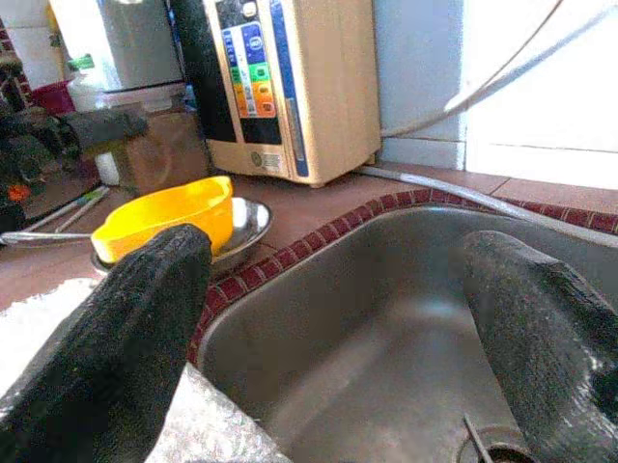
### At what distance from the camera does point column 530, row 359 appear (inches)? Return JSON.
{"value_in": 2.8}

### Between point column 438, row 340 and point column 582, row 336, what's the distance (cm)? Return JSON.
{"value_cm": 39.3}

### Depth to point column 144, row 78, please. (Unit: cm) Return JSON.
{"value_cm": 51.0}

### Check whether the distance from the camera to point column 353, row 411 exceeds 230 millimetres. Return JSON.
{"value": true}

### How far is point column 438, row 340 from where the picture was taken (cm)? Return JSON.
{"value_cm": 42.4}

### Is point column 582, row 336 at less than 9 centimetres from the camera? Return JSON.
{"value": true}

